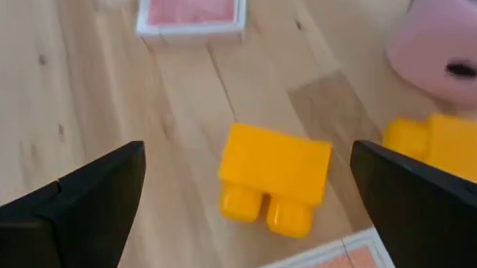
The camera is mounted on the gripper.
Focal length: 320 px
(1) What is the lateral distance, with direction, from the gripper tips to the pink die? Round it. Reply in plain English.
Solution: The lateral offset of the pink die from the gripper fingertips is 12 cm right.
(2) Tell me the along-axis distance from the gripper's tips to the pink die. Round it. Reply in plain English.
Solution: Moving straight along its axis, the tool tip reaches the level of the pink die after 7 cm.
